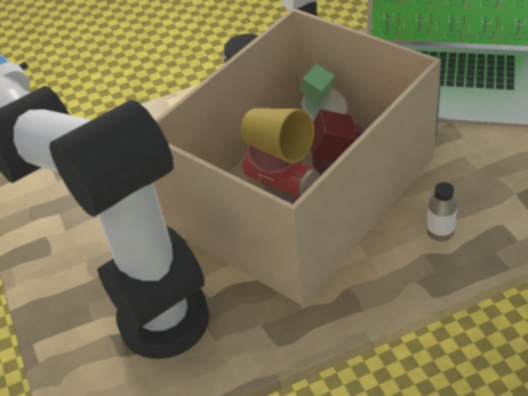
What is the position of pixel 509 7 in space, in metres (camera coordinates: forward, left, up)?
(1.635, -0.490, 0.381)

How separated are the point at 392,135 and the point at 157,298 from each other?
0.448 metres

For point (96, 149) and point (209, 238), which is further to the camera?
point (209, 238)

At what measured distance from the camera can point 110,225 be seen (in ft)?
3.540

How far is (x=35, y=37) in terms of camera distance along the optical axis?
3.389m

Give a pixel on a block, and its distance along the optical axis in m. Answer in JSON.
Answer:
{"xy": [317, 83], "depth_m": 1.438}

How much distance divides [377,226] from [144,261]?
442mm

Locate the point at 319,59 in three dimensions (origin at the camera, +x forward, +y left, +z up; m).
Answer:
(1.505, -0.102, 0.254)

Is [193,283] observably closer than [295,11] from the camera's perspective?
Yes

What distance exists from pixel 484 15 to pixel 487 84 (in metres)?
0.157

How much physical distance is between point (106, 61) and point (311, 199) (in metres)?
2.243

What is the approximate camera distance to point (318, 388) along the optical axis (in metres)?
2.117

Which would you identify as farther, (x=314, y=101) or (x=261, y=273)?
(x=314, y=101)

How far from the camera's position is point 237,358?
1227mm

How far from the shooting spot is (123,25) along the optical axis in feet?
11.131

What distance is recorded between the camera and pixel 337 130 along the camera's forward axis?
1.381 metres

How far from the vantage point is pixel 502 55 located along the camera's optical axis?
1.657 m

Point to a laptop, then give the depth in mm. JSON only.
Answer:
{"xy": [466, 53], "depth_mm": 1676}

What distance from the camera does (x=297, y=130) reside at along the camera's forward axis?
132.0cm
